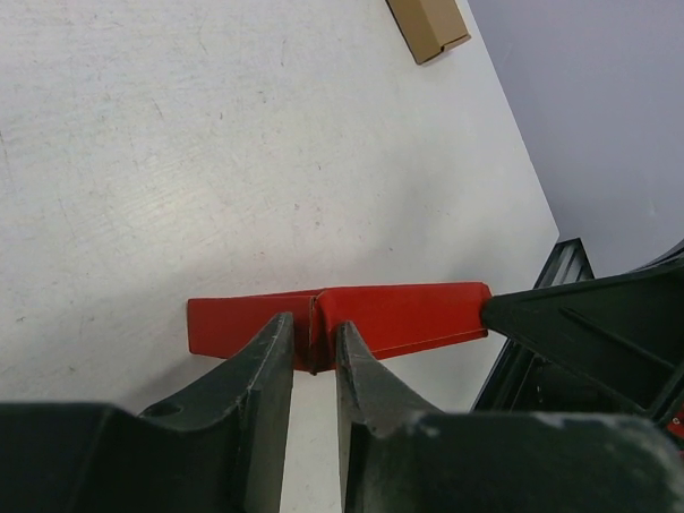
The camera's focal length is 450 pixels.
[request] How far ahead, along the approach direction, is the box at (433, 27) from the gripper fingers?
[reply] About 33.0 cm.
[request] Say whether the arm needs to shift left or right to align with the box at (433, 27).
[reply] Right.
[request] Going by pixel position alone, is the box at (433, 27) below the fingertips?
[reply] No.
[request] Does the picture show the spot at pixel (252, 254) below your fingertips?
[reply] No.
